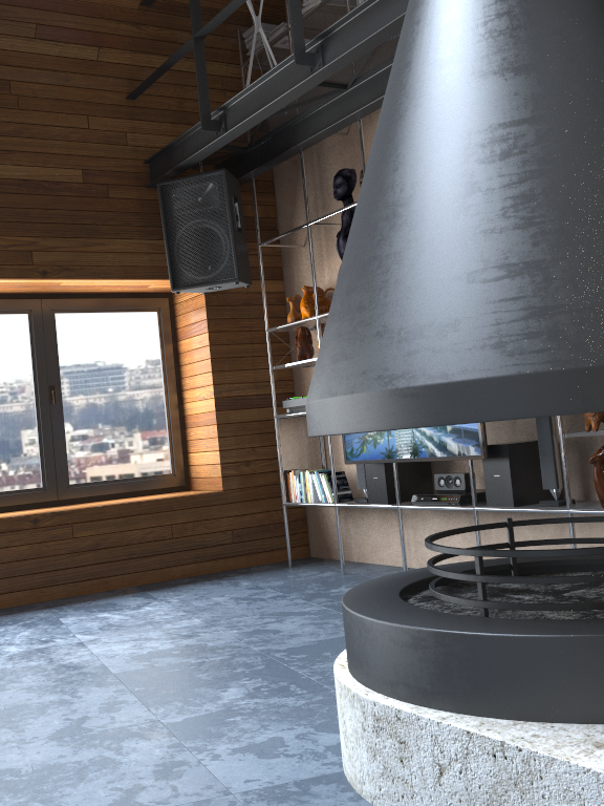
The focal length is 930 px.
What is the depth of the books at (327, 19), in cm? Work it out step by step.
Opposite edges: (304, 25), (346, 10)
True size ≈ 27.7 cm
Apparent size = √((346 - 304)² + (25 - 10)²) = 45 px
Depth = focal length · true size / apparent size = 930 · 27.7 / 45 = 572.5 cm
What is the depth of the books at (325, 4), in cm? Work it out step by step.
Opposite edges: (302, 8), (345, 8)
True size ≈ 26.4 cm
Apparent size = 345 - 302 = 43 px
Depth = focal length · true size / apparent size = 930 · 26.4 / 43 = 571.0 cm
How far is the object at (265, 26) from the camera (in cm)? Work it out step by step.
Opposite edges: (241, 35), (277, 26)
True size ≈ 24.9 cm
Apparent size = √((277 - 241)² + (35 - 26)²) = 37 px
Depth = focal length · true size / apparent size = 930 · 24.9 / 37 = 625.9 cm
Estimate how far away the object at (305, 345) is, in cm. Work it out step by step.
Opposite edges: (301, 326), (304, 360)
True size ≈ 22.4 cm
Apparent size = √((304 - 301)² + (360 - 326)²) = 34 px
Depth = focal length · true size / apparent size = 930 · 22.4 / 34 = 612.7 cm
